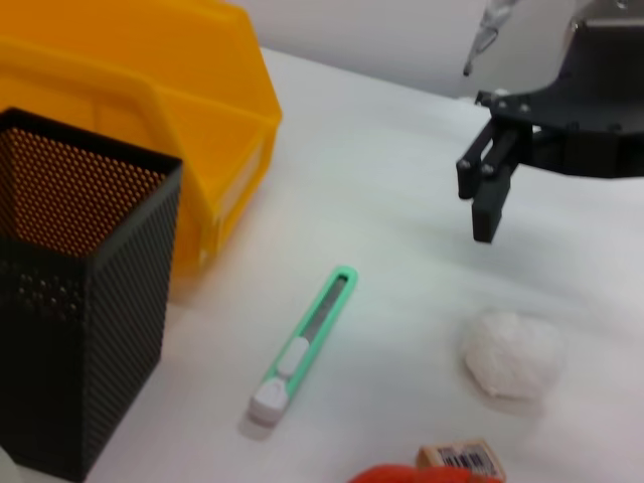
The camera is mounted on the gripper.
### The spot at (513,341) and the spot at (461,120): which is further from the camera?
The spot at (461,120)

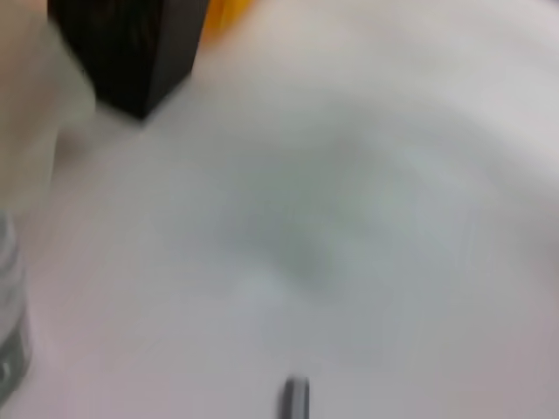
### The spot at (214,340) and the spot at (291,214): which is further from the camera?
The spot at (291,214)

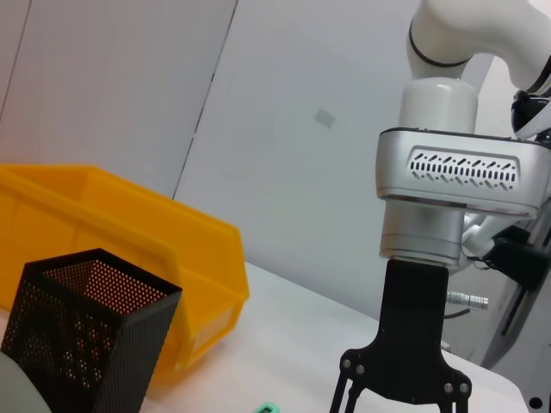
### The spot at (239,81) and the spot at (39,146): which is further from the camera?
The spot at (239,81)

